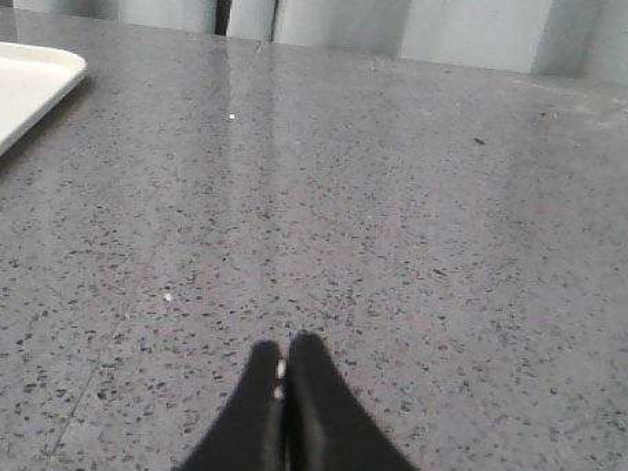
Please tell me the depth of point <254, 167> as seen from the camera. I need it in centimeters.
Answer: 36.6
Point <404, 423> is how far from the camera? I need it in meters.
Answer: 0.217
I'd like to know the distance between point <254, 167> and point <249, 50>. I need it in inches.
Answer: 9.3
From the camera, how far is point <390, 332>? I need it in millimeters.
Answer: 256
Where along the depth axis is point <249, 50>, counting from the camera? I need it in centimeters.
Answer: 56.8
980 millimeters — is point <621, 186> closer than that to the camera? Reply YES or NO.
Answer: YES.
